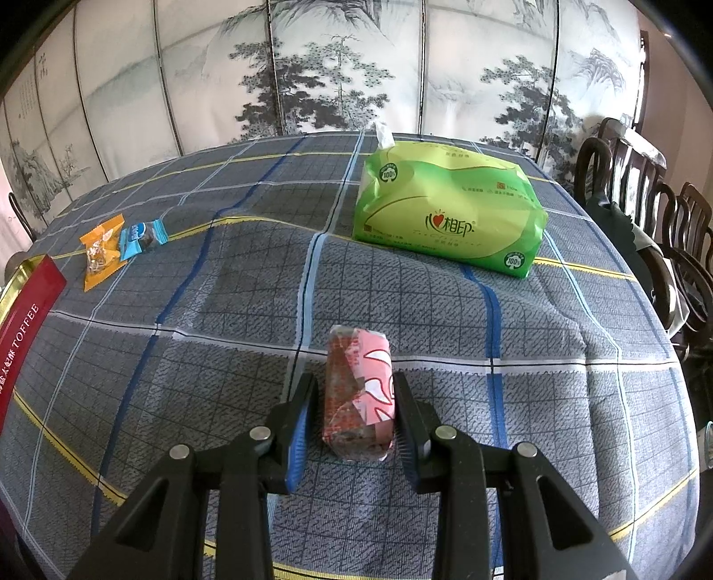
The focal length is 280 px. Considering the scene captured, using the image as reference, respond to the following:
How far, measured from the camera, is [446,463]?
0.07m

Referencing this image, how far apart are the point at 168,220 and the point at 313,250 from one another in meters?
0.21

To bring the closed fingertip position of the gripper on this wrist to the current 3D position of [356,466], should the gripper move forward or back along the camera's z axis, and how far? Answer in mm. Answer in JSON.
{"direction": "back", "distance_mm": 26}

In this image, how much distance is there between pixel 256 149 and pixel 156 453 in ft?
1.52

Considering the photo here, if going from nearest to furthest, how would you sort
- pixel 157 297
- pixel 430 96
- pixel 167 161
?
pixel 157 297 < pixel 167 161 < pixel 430 96

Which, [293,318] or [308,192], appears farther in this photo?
[308,192]

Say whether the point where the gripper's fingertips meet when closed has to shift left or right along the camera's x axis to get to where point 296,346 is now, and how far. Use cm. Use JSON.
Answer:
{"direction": "left", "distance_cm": 3.0}

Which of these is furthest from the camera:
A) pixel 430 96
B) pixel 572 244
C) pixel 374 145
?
pixel 430 96

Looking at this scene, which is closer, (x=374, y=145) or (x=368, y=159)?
(x=368, y=159)

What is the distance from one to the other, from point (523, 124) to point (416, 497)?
1.16m

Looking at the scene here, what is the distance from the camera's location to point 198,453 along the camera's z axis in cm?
6.7

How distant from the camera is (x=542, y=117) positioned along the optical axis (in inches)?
25.47

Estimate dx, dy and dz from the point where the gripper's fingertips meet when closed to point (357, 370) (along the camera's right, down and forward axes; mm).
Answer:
(1, -14, -30)

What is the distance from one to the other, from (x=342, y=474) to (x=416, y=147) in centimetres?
20.5

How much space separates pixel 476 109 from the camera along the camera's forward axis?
2.350 ft

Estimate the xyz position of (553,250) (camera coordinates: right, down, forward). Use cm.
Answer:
(18.6, -5.3, 19.7)

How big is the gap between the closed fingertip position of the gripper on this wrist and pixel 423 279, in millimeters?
70

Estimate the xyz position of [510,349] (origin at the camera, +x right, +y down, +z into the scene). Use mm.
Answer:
(87, 22, 131)

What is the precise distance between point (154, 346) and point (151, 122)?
123.1cm

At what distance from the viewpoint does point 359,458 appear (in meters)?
0.10

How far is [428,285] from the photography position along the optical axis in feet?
0.48

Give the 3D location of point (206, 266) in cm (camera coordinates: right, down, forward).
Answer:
(-11.2, -3.3, 18.9)

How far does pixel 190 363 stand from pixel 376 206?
5.91 inches

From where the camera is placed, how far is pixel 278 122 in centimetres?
78.5

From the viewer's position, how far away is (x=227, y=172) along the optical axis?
33.3cm

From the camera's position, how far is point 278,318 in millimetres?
150

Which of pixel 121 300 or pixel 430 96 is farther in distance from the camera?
pixel 430 96
